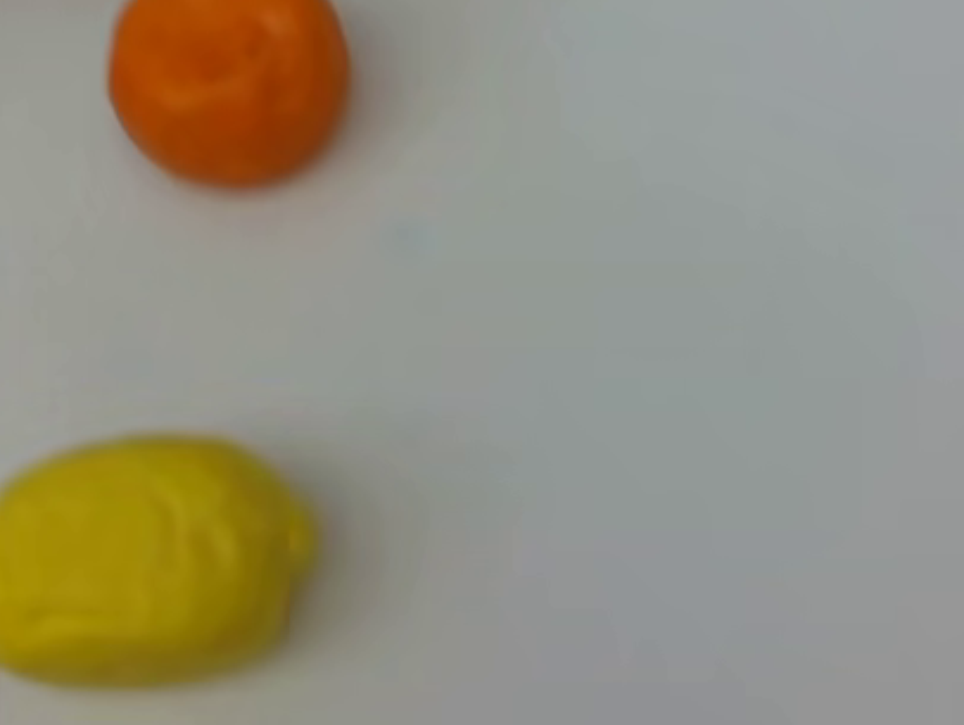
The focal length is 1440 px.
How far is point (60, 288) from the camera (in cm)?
42.7
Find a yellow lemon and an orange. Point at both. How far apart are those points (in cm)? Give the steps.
Yellow lemon: at (143, 562), depth ~ 32.0 cm
Orange: at (229, 62), depth ~ 40.8 cm
Offset across the image ~ 11.8 cm
Depth offset = 40.8 - 32.0 = 8.8 cm
Total distance = sqrt(offset across the image**2 + depth offset**2) = sqrt(11.8**2 + 8.8**2) = 14.7 cm
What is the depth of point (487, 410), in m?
0.390
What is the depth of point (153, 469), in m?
0.332
